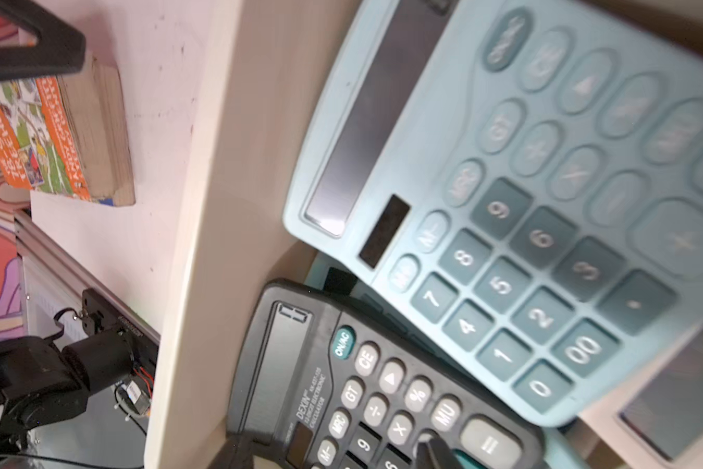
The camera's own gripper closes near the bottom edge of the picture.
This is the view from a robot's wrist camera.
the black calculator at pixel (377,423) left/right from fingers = right: 1.7 cm
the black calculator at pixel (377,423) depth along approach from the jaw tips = 6.3 cm
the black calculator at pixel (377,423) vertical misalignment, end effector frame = down: 6.1 cm
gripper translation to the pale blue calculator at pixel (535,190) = right: 6.8 cm, up: 5.3 cm, forward: 6.0 cm
